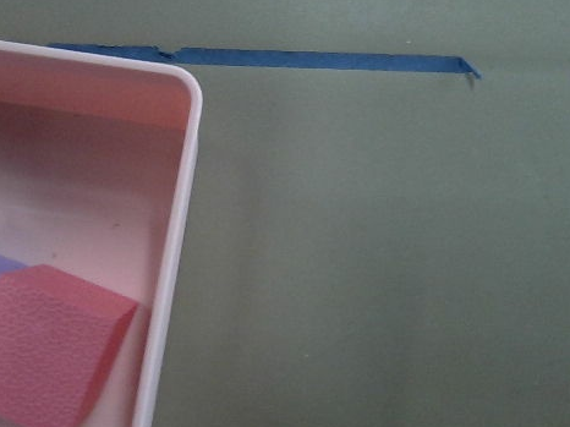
The picture puts the spot at pixel column 563, row 63 at a depth of 13.7 inches.
The camera is separated from the spot at pixel column 360, row 110 by 13.4 inches.
A string stretched from the spot at pixel column 563, row 63 to the spot at pixel column 417, row 42 would measure 3.5 inches.
Measured from the camera, the spot at pixel column 420, row 416 is 13.5 inches away.
The distance from the spot at pixel column 478, row 269 to the spot at pixel column 360, row 110 is 4.6 inches.
Measured from the camera, the spot at pixel column 478, row 269 is 13.6 inches away.
The camera is separated from the spot at pixel column 558, row 157 by 13.7 inches.
